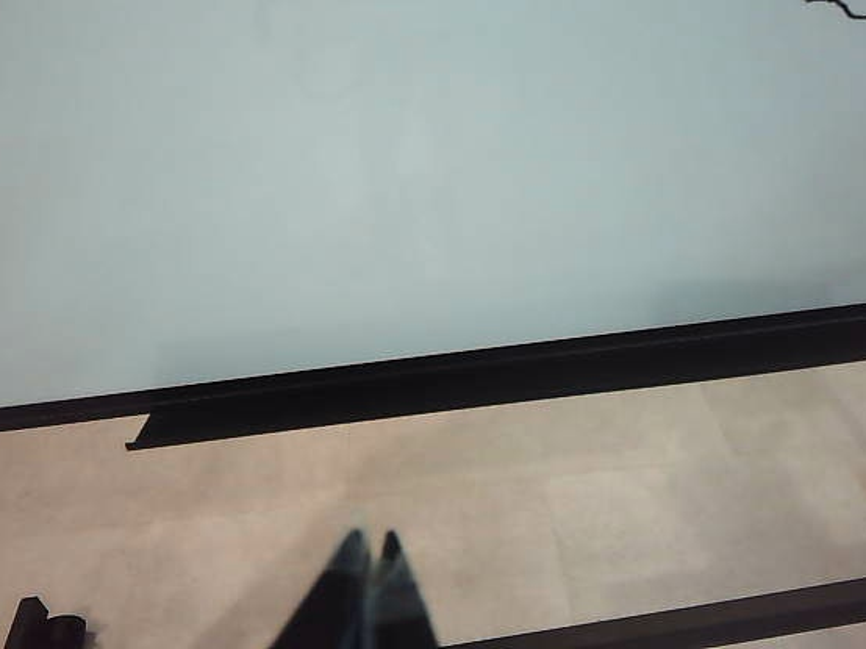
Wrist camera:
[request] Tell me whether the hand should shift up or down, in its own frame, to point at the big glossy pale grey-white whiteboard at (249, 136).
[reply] down
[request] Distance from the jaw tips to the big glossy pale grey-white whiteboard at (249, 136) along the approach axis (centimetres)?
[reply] 27.3
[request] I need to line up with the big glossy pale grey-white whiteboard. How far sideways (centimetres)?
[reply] 8.6 to the left
